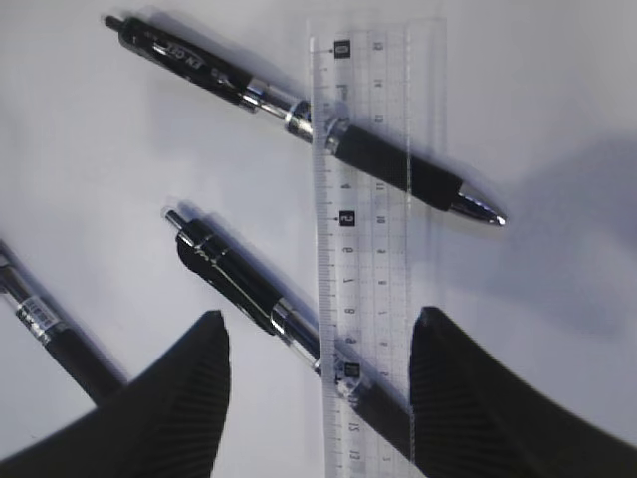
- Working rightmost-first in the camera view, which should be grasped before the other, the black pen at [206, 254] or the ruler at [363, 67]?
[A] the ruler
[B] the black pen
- [A] the ruler
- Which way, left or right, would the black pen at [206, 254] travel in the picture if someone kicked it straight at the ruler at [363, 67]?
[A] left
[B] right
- [B] right
